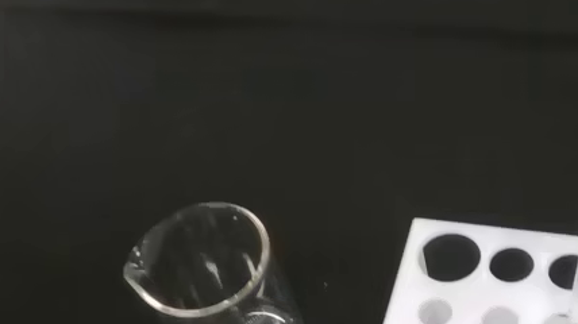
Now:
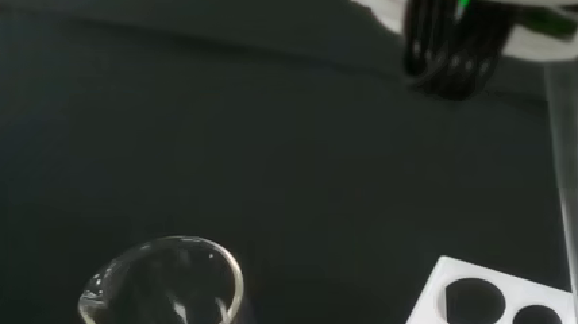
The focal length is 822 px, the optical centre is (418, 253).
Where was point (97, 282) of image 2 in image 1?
[137, 254]
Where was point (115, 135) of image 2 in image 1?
[124, 115]
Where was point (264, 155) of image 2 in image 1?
[265, 120]
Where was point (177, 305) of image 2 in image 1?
[210, 265]
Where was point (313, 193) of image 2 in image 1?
[316, 151]
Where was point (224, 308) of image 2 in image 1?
[252, 263]
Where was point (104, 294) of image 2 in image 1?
[145, 262]
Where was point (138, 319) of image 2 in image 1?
[177, 281]
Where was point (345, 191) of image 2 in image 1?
[345, 145]
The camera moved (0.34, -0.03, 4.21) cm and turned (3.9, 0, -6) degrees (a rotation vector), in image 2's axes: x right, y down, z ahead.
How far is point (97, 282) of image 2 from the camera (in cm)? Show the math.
Match in image 1: (137, 254)
Lens distortion: small
Without the rotation = (137, 254) rotated by (-3.9, 0, 6) degrees = (135, 280)
Parallax in x = 135 - 97 = 38 px
Pixels from centre = 135 - 418 = -283 px
Depth = (focal length * move right - pixels from centre * move ahead) / parallax = (822 * 0.34 - (-283) * 4.21) / 38 = (279.48 - (-1191.43)) / 38 = 1470.91 / 38 = 38.7 cm
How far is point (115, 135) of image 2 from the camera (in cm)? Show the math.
Match in image 1: (124, 115)
Lens distortion: small
Without the rotation = (124, 115) rotated by (-3.9, 0, 6) degrees = (140, 142)
Parallax in x = 140 - 115 = 25 px
Pixels from centre = 140 - 418 = -278 px
Depth = (focal length * move right - pixels from centre * move ahead) / parallax = (822 * 0.34 - (-278) * 4.21) / 25 = (279.48 - (-1170.38)) / 25 = 1449.86 / 25 = 58.0 cm
